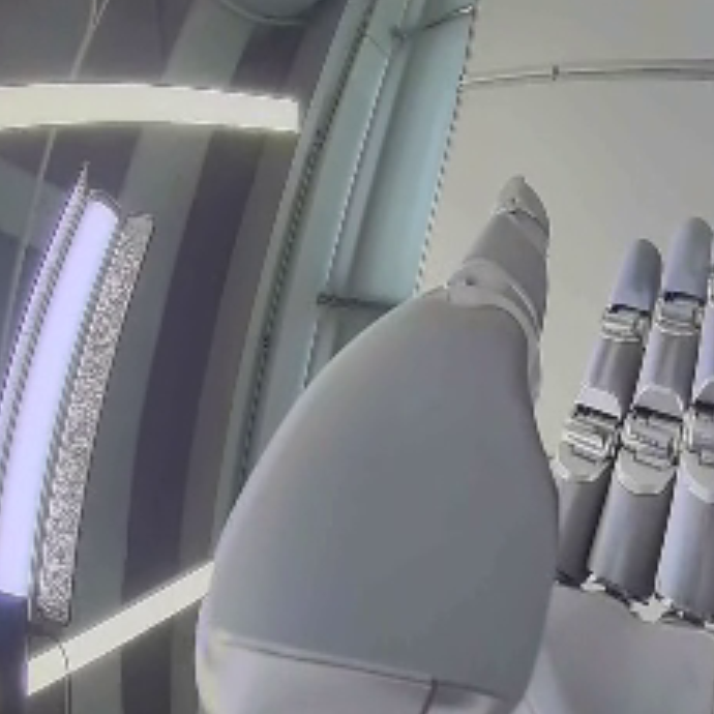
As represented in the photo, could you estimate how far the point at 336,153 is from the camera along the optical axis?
1.850 metres

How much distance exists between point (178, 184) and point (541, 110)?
1682 millimetres

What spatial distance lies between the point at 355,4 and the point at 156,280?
52.76 inches

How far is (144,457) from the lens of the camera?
6.029 ft

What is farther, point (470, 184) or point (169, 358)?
point (169, 358)

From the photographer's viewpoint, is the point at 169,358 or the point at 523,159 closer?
the point at 523,159

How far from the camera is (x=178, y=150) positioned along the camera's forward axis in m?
1.927

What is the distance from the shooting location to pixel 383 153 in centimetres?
188.9

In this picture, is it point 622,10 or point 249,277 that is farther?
point 249,277

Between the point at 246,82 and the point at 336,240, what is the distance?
79.9 cm

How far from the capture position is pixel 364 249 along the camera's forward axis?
74.64 inches

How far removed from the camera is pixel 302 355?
6.370 ft

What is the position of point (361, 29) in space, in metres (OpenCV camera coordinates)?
(-0.053, -1.220, 1.780)

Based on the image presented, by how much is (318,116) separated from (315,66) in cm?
19.6

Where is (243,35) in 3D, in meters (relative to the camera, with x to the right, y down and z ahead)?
(-0.663, -1.278, 1.954)

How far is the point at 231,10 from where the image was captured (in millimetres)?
1867

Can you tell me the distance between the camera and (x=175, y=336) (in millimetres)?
1898
